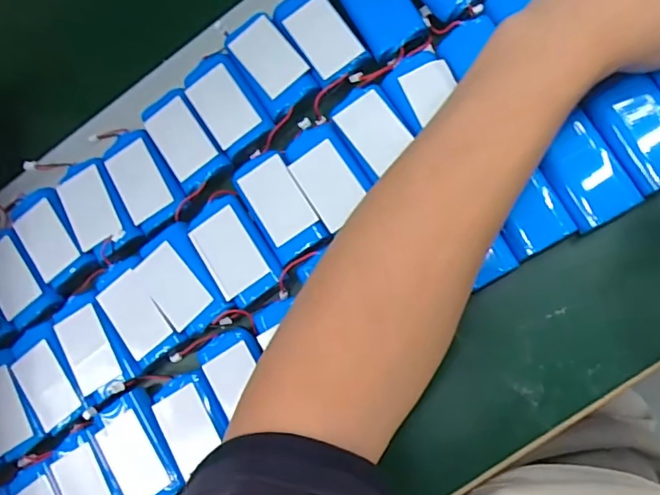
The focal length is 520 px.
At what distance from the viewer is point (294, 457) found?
21.1cm

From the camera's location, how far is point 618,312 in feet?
0.936

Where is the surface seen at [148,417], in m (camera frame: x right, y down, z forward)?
(-0.110, 0.103, 0.316)

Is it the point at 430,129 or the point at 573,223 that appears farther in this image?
the point at 573,223

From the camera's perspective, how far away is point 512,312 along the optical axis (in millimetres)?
298

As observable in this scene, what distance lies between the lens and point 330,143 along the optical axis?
1.030 ft

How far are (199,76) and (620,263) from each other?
0.280 meters

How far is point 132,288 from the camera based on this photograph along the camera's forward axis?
0.325 meters

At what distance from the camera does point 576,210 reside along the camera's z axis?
0.286 m

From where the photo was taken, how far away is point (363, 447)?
0.757ft

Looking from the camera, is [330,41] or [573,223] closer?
[573,223]

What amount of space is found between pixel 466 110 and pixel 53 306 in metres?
0.285

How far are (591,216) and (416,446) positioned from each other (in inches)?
6.44

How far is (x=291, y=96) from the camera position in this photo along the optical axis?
12.75 inches

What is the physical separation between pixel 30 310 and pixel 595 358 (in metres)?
0.343

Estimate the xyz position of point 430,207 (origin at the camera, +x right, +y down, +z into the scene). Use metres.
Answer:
(0.046, -0.018, 0.238)

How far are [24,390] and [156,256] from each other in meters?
0.121

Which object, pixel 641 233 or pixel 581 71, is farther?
pixel 641 233

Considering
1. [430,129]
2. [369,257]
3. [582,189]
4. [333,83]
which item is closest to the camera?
[369,257]

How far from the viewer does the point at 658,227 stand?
0.289m

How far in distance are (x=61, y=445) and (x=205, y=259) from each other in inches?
5.92

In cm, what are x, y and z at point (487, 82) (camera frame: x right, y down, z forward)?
(7.6, -8.0, 25.1)

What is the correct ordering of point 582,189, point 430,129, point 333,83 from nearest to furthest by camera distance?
point 430,129
point 582,189
point 333,83
